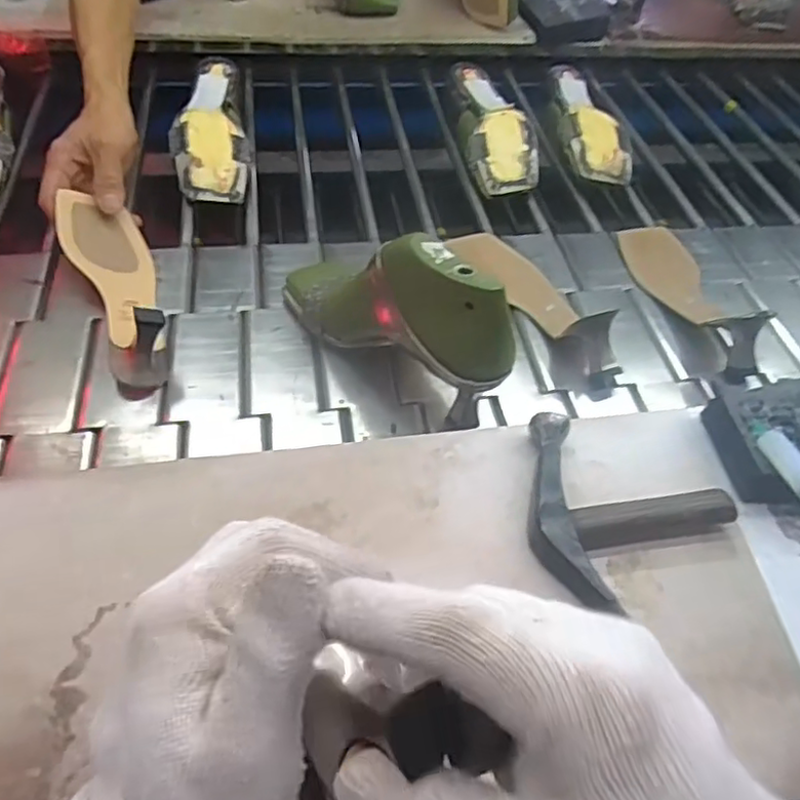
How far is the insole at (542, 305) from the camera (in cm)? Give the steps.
Endpoints: (484, 232), (608, 395)
Real span: about 19.5 cm
Apparent span = sqrt((608 - 484)^2 + (395 - 232)^2) = 205 px
Focal length: about 660 px
Depth = focal length * real span / apparent span = 660 * 19.5 / 205 = 62.8 cm
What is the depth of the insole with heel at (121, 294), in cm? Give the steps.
Endpoints: (77, 191), (157, 389)
Real span: about 18.7 cm
Apparent span = sqrt((157 - 77)^2 + (389 - 191)^2) = 214 px
Depth = focal length * real span / apparent span = 660 * 18.7 / 214 = 57.7 cm
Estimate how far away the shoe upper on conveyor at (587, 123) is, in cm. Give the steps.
Endpoints: (566, 64), (611, 184)
Real span: about 16.4 cm
Apparent span = sqrt((611 - 566)^2 + (184 - 64)^2) = 128 px
Depth = focal length * real span / apparent span = 660 * 16.4 / 128 = 84.6 cm
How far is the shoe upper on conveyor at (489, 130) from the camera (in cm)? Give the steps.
Endpoints: (475, 64), (504, 196)
Real span: about 16.6 cm
Apparent span = sqrt((504 - 475)^2 + (196 - 64)^2) = 135 px
Depth = focal length * real span / apparent span = 660 * 16.6 / 135 = 81.2 cm
